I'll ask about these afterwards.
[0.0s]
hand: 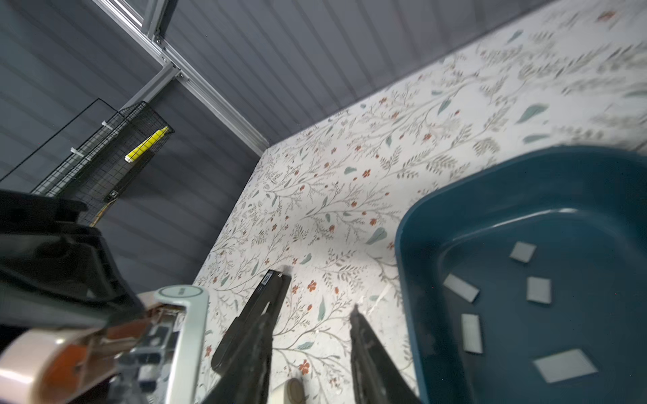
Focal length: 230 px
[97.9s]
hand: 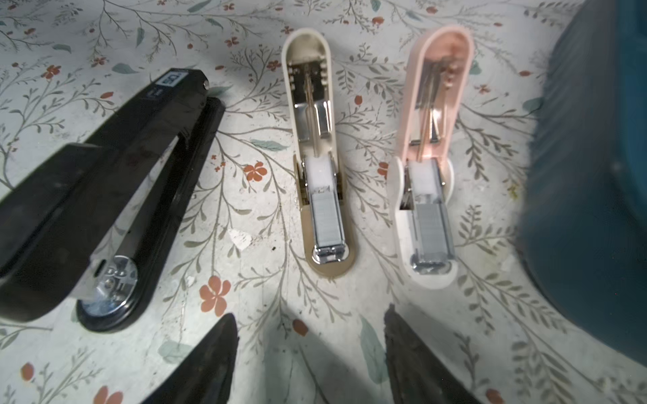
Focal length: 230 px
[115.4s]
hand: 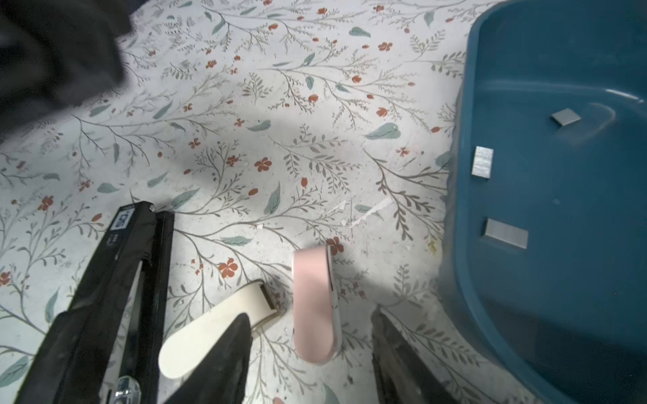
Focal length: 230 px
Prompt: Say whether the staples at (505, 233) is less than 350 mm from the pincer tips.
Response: yes

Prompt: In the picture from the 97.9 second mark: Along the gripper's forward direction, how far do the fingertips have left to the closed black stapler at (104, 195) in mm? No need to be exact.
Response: 31 mm

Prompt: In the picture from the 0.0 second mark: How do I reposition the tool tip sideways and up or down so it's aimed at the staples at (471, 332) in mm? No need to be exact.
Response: right by 137 mm and down by 95 mm

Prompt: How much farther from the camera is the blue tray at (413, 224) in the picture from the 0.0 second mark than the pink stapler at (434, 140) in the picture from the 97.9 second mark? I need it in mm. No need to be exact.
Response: 107 mm

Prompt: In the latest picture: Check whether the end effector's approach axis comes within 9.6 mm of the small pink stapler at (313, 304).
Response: no

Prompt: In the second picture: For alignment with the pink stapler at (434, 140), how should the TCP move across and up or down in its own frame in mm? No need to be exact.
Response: right by 65 mm and up by 59 mm

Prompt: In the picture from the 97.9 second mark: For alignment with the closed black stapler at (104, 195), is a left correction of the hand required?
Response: yes

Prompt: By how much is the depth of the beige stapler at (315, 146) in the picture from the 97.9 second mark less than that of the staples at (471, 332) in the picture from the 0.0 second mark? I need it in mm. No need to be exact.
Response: 65 mm

